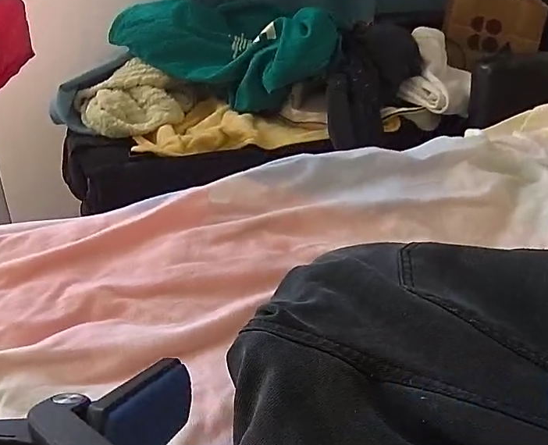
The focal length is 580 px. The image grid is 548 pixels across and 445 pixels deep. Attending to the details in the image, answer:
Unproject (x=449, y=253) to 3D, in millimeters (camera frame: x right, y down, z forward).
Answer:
(129, 23, 417)

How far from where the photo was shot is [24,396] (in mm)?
393

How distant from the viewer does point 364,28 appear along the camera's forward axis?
4.572 feet

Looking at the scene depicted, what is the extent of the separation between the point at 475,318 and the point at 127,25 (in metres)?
1.307

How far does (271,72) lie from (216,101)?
0.181 meters

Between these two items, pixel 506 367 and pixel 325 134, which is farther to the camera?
pixel 325 134

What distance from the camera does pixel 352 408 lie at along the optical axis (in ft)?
0.903

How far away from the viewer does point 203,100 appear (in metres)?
1.434

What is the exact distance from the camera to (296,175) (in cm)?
61.9

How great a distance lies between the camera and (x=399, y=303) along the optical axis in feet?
1.136

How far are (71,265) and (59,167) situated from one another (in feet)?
4.203

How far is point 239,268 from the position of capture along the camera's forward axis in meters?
0.512

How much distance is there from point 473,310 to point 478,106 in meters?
0.975

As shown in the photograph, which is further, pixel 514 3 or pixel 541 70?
pixel 514 3

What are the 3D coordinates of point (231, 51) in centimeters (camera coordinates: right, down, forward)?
(-11.7, -43.4, 144.6)

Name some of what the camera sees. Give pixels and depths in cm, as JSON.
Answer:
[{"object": "black shorts", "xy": [492, 354], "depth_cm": 31.5}]

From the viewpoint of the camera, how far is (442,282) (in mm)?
388

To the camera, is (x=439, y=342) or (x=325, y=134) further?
(x=325, y=134)
